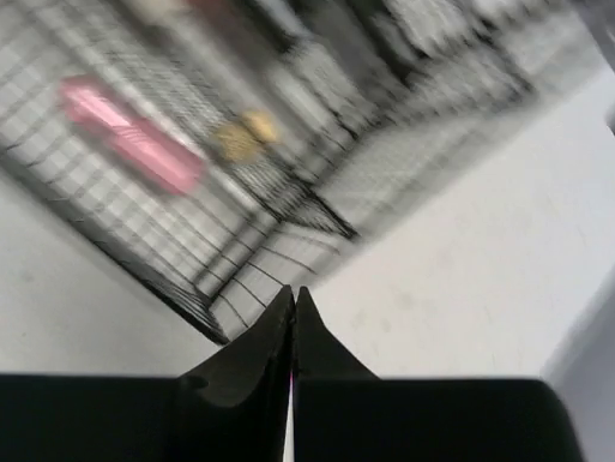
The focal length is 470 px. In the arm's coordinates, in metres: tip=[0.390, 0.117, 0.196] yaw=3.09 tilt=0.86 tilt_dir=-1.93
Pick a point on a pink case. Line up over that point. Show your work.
Pink case: pixel (155, 153)
Where the gripper would land: (217, 247)
Error right in the image ~ -0.039 m
Error up in the image ~ 0.062 m
Image right, in the arm's axes = (cos(yaw), sin(yaw)) = (cos(3.09), sin(3.09)) = (-0.999, 0.052)
Image up, in the arm's axes = (-sin(yaw), cos(yaw)) = (-0.052, -0.999)
Move = error right * image right + error up * image up = -0.039 * (-0.999, 0.052) + 0.062 * (-0.052, -0.999) = (0.036, -0.064) m
Goal = tip + move = (0.390, 0.117) + (0.036, -0.064) = (0.426, 0.053) m
Distance to move = sqrt(0.036**2 + (-0.064)**2) = 0.073 m
Lined up before the move (within 0.02 m)? 0.073 >= 0.02, so no
